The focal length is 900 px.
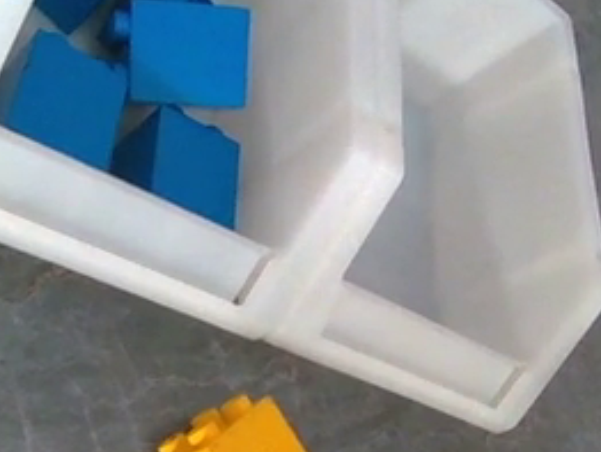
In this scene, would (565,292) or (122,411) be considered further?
(565,292)

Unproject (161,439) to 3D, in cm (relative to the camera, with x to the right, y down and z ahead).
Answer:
(-4.4, 6.8, 27.9)

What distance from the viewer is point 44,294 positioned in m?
0.273

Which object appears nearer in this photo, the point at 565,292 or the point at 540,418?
the point at 565,292

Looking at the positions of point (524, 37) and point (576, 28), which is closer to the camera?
point (524, 37)

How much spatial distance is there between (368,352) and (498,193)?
0.120 meters

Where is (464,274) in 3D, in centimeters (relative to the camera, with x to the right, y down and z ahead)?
(6.9, 2.1, 38.9)

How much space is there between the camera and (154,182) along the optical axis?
0.275 m

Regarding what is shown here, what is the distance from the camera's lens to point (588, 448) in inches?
17.10

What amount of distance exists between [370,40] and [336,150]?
1.76 inches

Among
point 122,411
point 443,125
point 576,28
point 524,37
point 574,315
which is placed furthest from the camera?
point 576,28

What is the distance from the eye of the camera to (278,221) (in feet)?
0.940

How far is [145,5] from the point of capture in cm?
28.6

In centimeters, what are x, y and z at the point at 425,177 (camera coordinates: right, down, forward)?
(5.7, -2.1, 42.6)

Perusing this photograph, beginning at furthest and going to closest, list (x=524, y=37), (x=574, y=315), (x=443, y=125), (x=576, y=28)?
(x=576, y=28) > (x=443, y=125) > (x=524, y=37) > (x=574, y=315)

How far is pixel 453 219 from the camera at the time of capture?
40.7cm

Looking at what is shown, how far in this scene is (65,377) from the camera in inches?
10.46

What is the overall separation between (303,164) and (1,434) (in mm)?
123

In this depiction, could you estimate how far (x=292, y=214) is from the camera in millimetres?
282

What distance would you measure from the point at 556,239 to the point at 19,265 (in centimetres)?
20.3

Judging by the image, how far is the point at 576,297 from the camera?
1.116 ft

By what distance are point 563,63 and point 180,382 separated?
21.5 centimetres

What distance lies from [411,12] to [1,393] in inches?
9.66
